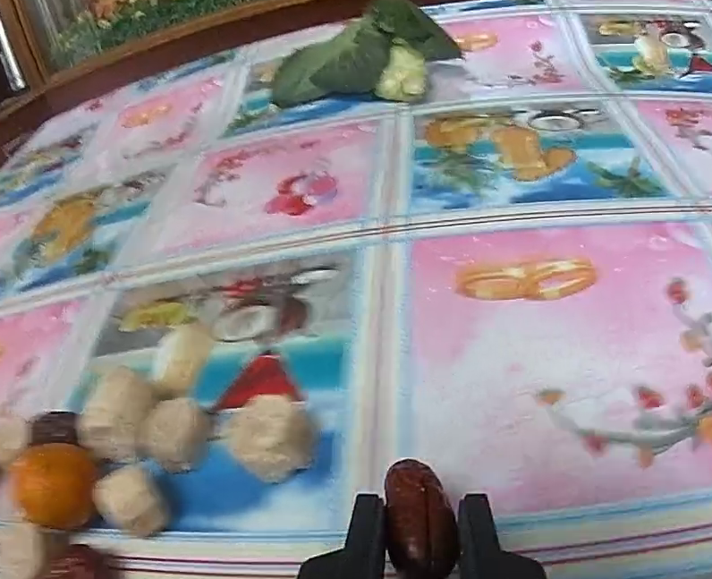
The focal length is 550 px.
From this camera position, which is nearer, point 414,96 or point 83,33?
point 414,96

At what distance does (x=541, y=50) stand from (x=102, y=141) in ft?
1.273

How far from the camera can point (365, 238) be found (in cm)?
24.0

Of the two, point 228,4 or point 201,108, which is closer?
point 201,108

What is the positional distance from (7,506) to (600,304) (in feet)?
0.774

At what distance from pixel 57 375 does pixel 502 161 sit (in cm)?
23.8

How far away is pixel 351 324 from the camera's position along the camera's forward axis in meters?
0.200

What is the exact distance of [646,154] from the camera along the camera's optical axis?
0.259 meters

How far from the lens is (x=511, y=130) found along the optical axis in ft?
0.994

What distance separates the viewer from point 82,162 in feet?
1.464

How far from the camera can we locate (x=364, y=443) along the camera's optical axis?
15.9 centimetres

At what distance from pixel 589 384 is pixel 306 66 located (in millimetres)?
323

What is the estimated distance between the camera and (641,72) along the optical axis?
35.7 cm

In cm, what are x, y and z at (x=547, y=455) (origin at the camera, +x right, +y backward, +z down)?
(5.3, -14.1, 4.6)

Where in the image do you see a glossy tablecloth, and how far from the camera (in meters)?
[603,339], 0.169 meters

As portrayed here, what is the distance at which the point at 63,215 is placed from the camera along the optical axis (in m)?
0.363

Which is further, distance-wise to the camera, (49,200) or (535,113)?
(49,200)

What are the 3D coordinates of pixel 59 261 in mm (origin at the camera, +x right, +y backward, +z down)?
(-183, -306, -23)
